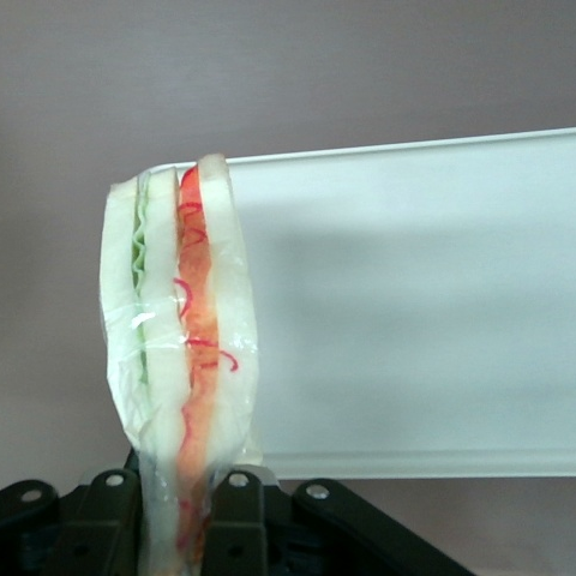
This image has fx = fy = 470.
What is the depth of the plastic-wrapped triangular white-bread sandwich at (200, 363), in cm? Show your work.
True size ~ 4.6 cm
Edge pixels: (107, 372), (256, 359)
Apparent size = sqrt((256 - 107)**2 + (372 - 359)**2) = 150 px
Distance from the camera = focal length * true size / apparent size = 470 * 4.6 / 150 = 14.4 cm
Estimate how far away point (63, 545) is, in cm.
8.7
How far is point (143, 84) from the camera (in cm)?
32.4
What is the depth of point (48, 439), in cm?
42.3
